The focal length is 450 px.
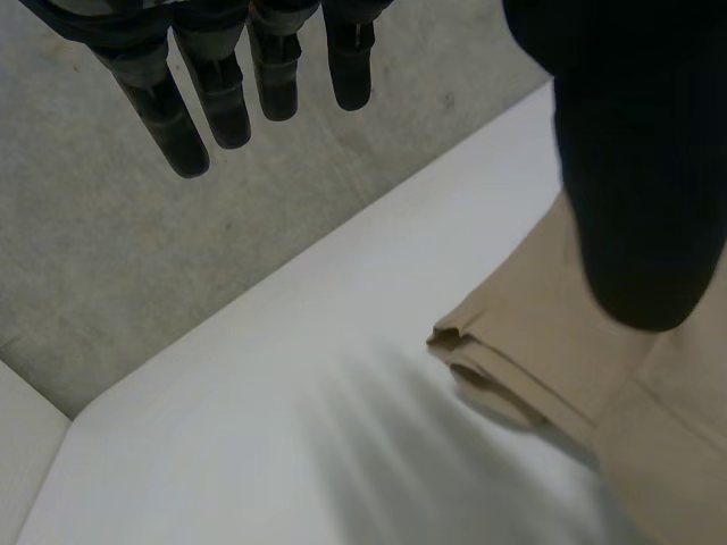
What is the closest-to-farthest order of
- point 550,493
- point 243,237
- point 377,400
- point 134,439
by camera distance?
point 550,493 → point 377,400 → point 134,439 → point 243,237

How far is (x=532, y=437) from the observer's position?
0.810ft

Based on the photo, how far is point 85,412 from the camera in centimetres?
65.3

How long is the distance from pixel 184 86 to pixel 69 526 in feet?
1.780

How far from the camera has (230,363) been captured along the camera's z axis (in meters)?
0.534

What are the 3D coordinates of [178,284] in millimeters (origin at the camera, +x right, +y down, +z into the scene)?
(-285, 13, 683)

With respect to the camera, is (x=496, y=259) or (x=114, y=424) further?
(x=114, y=424)

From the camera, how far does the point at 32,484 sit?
20.67 inches

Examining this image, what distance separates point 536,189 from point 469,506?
35.8cm

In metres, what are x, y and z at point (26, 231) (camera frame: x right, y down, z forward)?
(-0.457, -0.061, 0.598)

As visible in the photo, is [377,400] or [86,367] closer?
[377,400]

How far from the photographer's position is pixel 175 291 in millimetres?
683

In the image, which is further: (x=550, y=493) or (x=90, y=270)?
(x=90, y=270)

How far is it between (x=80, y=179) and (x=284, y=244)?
297 mm

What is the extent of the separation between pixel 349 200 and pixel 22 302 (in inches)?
19.59

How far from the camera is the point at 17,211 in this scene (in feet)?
1.932

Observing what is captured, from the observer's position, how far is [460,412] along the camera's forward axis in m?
0.289

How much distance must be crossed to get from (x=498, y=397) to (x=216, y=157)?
0.553m

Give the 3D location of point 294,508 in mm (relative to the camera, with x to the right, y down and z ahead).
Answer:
(-47, 156, 298)

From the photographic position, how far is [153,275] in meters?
0.667

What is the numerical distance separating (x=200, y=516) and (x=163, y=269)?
0.421 metres

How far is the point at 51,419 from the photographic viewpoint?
0.626m

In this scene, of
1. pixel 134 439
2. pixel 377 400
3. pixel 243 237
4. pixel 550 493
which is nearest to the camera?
pixel 550 493
